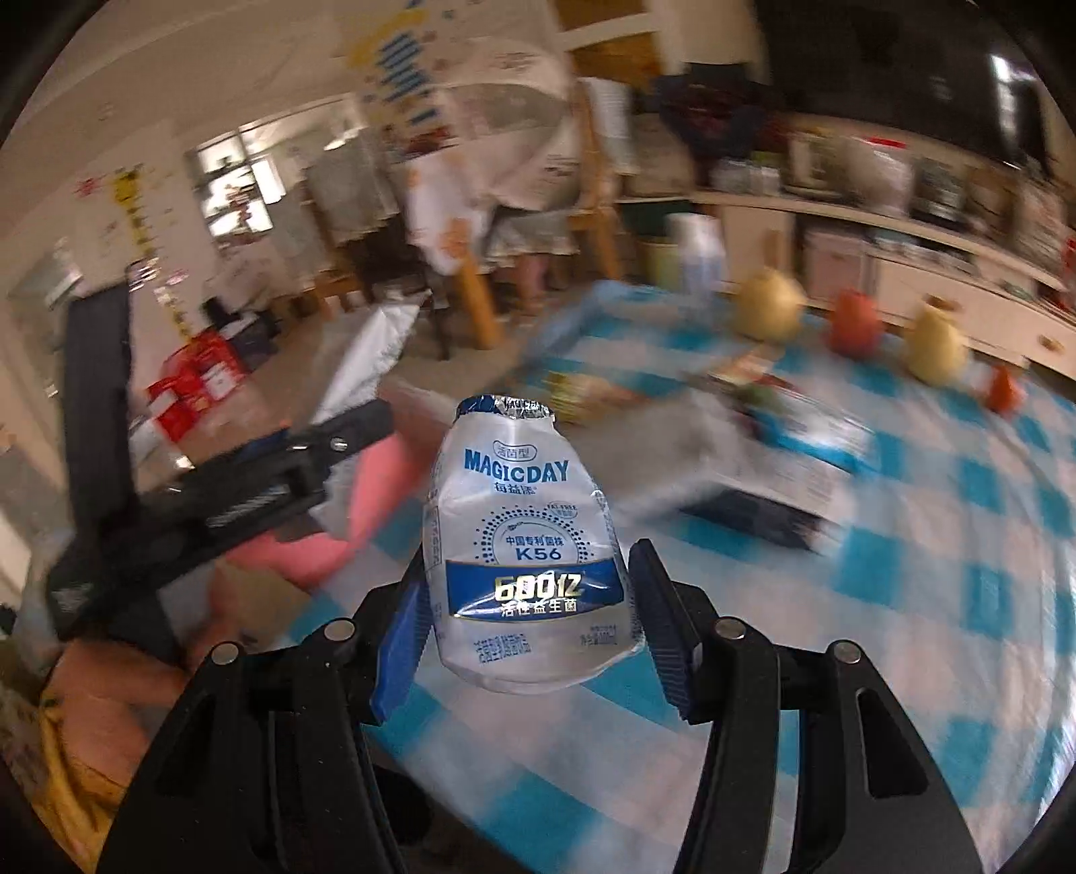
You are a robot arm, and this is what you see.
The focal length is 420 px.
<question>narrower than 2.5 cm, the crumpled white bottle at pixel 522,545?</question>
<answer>No</answer>
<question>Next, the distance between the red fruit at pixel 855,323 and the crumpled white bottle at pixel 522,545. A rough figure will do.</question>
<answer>Around 42 cm</answer>
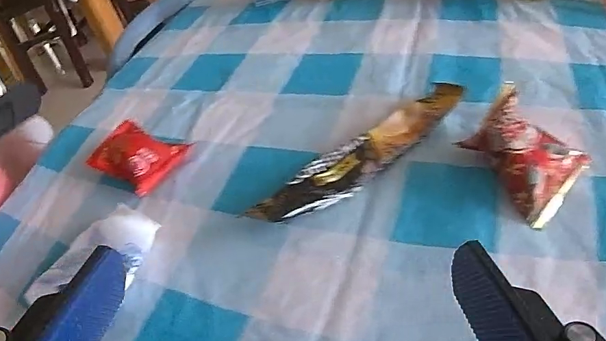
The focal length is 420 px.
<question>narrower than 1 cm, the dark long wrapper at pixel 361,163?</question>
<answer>No</answer>
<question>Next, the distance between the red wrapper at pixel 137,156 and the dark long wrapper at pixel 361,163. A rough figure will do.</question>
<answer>Around 15 cm</answer>
